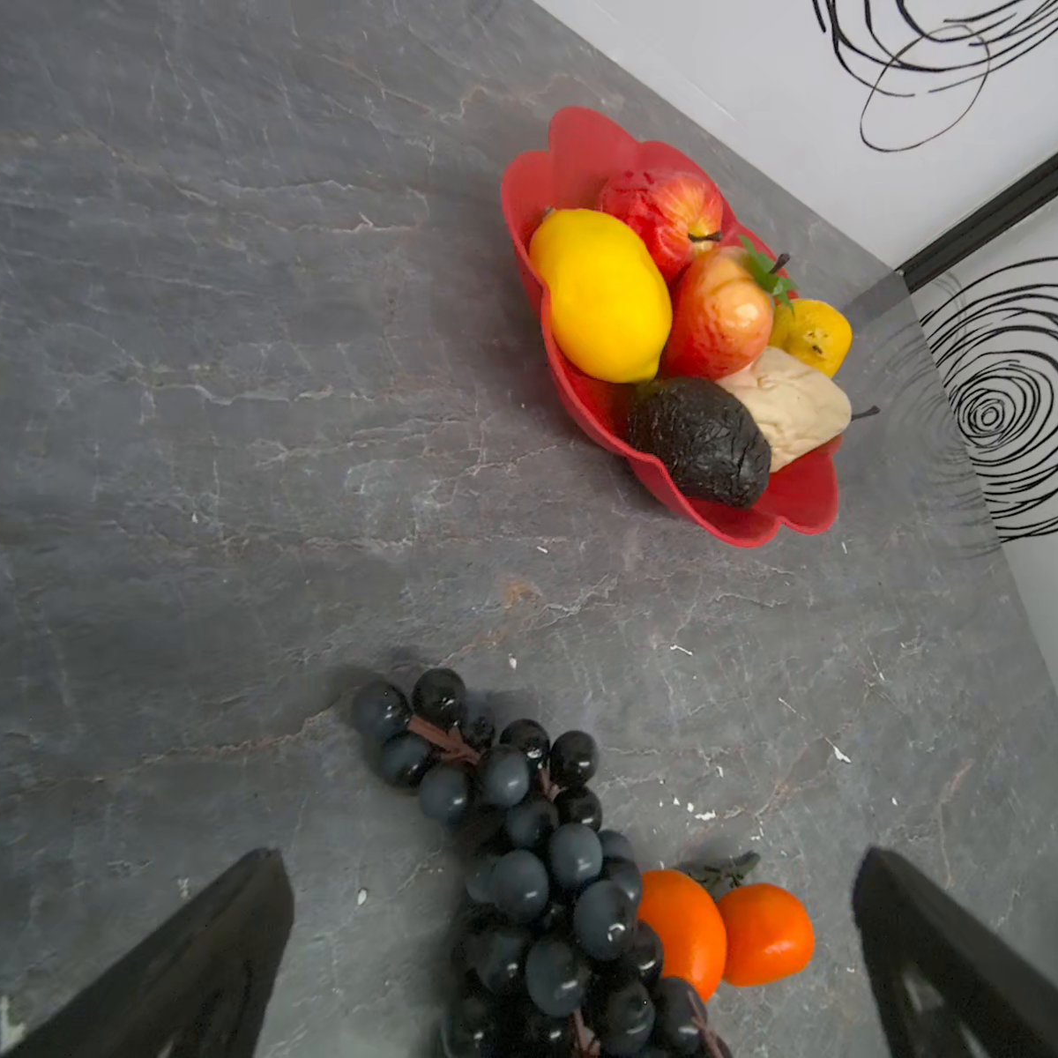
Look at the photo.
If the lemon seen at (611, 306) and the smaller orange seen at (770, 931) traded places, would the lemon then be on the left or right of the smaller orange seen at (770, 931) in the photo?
right
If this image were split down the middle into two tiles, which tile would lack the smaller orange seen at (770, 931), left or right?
left
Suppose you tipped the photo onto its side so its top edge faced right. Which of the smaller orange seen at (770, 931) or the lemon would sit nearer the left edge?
the smaller orange
